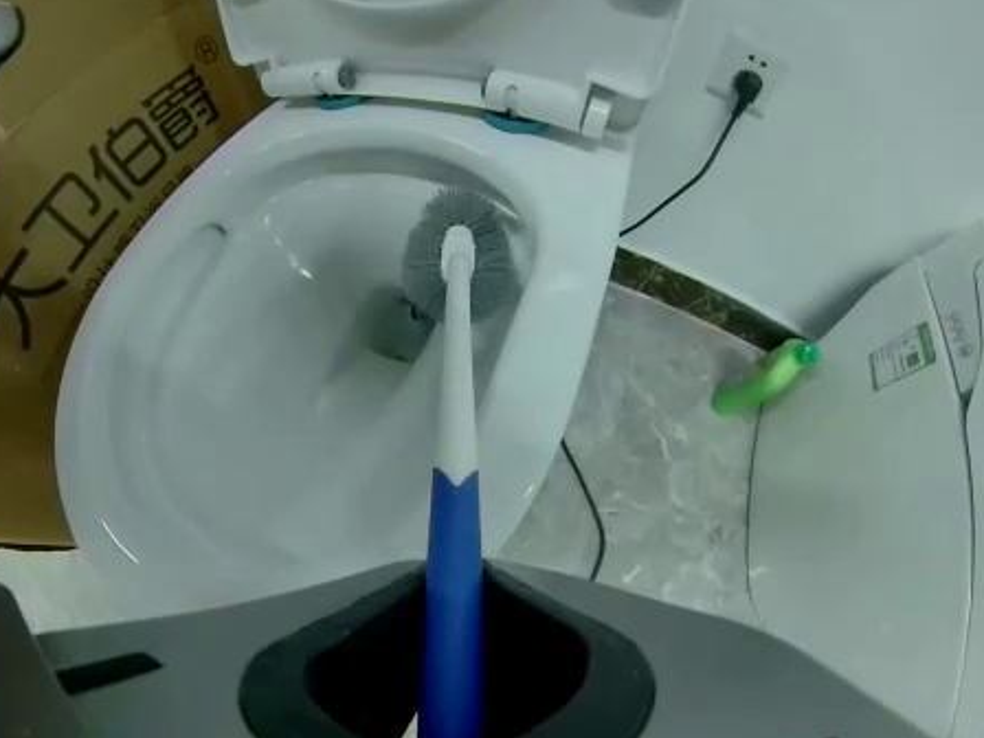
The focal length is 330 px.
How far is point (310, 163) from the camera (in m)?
0.248
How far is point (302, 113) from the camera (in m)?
0.232
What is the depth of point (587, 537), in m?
0.468
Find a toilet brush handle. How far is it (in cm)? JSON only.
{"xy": [451, 504], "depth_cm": 10.6}
